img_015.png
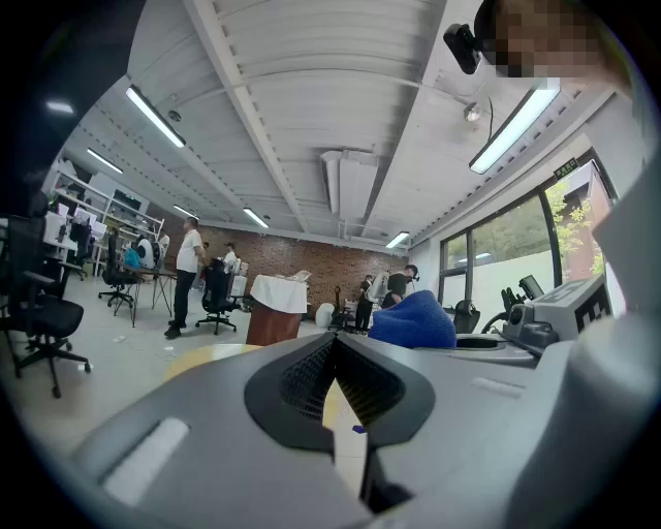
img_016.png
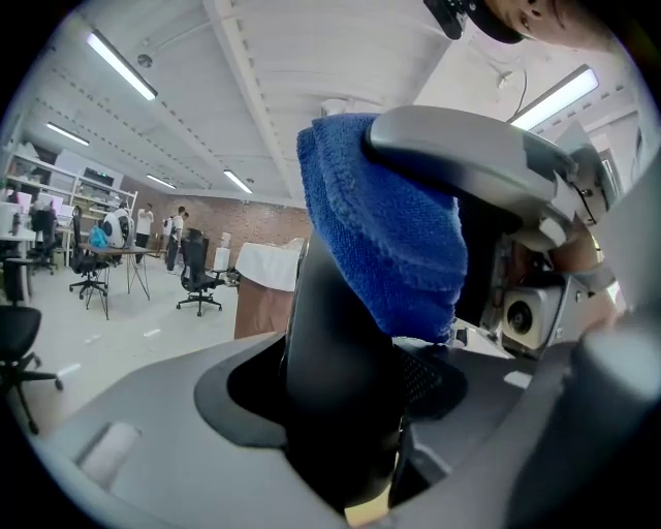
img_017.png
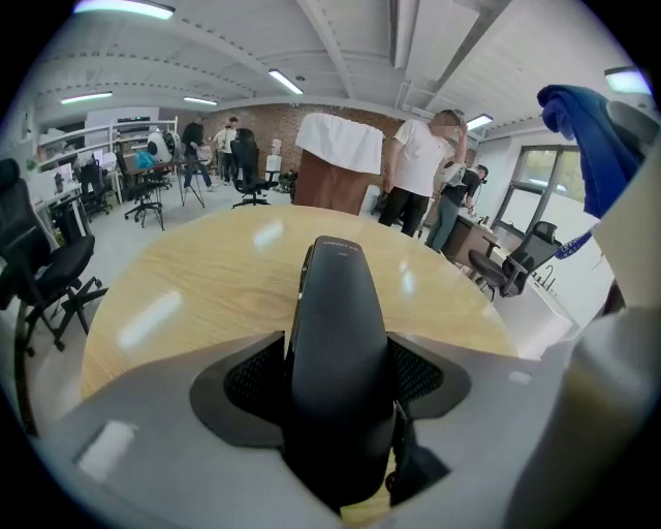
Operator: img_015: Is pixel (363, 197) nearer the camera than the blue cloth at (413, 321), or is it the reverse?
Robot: the blue cloth at (413, 321)
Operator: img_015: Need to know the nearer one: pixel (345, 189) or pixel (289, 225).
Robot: pixel (345, 189)
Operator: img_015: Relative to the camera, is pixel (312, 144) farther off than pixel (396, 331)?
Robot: yes
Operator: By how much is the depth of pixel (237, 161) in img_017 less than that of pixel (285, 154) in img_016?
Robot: 3.1ft
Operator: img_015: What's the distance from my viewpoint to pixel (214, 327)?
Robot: 6.8ft
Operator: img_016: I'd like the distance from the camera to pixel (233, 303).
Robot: 7.7ft
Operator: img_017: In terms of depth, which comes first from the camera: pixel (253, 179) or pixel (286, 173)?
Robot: pixel (253, 179)
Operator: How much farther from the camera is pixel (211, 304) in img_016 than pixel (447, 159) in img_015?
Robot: 1.5ft
